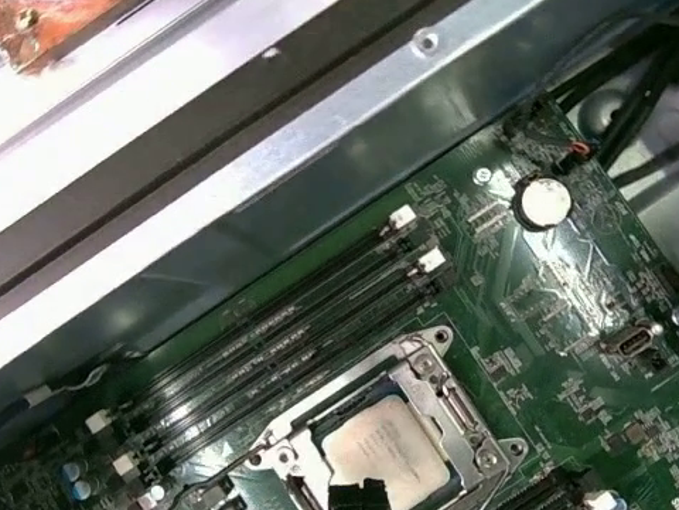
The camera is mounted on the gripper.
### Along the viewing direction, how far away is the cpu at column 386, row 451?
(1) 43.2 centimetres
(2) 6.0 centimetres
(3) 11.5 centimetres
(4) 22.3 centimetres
(4)

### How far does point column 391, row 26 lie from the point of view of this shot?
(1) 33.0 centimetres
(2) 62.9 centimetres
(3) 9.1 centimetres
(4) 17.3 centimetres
(3)

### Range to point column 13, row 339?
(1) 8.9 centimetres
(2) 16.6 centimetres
(1)

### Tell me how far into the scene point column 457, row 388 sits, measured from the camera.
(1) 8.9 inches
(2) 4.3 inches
(1)

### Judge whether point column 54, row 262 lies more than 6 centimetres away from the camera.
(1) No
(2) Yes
(2)

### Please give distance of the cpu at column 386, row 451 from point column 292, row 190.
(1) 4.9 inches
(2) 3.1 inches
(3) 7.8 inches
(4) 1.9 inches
(1)

